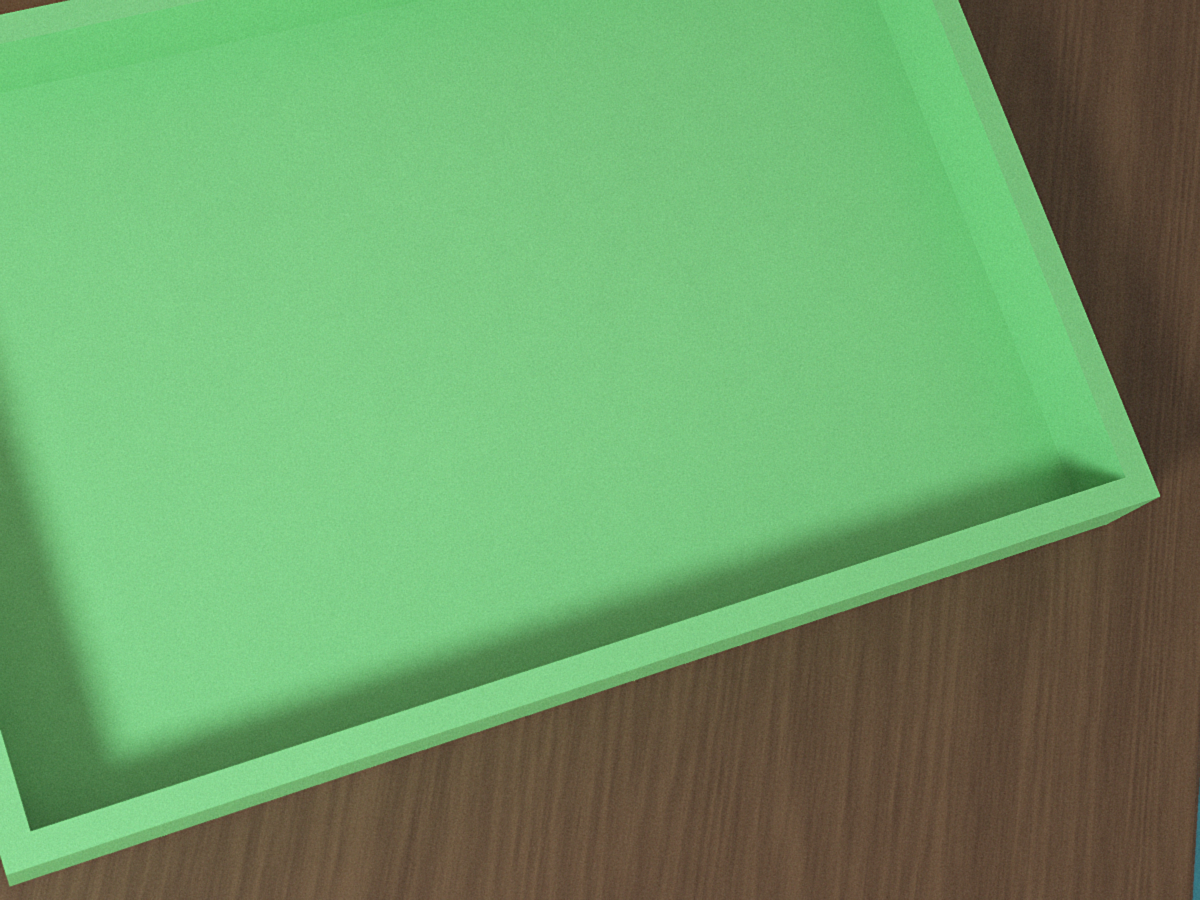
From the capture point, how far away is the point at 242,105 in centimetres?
55.4

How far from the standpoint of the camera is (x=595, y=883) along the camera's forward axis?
1.723ft

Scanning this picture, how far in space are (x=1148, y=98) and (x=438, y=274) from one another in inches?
8.57

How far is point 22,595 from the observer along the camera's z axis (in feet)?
1.667

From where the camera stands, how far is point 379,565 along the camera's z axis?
53.0 cm

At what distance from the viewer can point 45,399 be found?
0.522 m

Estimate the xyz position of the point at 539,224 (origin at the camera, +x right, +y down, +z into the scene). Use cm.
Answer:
(-1.6, -5.9, 56.4)

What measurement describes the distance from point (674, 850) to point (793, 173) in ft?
0.603

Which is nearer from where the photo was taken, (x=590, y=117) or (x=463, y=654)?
(x=463, y=654)

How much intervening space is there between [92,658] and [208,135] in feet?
0.447

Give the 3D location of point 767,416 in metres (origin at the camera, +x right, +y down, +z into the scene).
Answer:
(0.043, -0.009, 0.564)

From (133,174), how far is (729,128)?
15.8 cm

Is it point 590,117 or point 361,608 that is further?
point 590,117

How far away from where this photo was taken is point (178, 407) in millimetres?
529

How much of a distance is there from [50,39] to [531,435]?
5.95 inches

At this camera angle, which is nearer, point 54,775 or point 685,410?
point 54,775

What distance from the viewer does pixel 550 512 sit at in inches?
21.39

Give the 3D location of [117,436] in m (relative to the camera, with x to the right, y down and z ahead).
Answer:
(-0.116, -0.003, 0.523)

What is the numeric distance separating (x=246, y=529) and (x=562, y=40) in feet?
0.521

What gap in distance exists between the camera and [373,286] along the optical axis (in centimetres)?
54.9

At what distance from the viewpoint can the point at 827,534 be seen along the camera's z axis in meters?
0.559
